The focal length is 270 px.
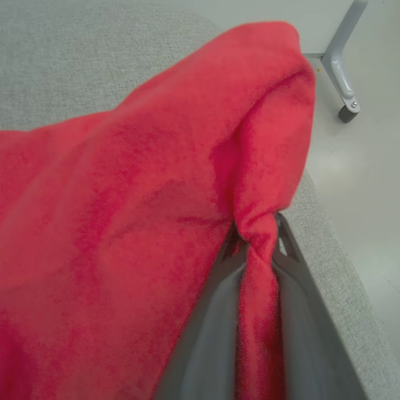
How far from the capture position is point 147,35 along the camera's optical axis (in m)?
0.25

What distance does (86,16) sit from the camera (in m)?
0.25

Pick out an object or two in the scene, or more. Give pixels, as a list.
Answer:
- dark caster (348, 115)
- table (337, 266)
- garment (88, 222)

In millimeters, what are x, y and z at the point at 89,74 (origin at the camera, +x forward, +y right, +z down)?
(216, -81, -93)

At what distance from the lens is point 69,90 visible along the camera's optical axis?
206 millimetres

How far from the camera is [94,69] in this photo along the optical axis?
0.720ft

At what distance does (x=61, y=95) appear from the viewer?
20.3 centimetres

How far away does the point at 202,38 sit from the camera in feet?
0.89

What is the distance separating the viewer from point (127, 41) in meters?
0.24

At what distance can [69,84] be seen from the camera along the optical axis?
20.8cm
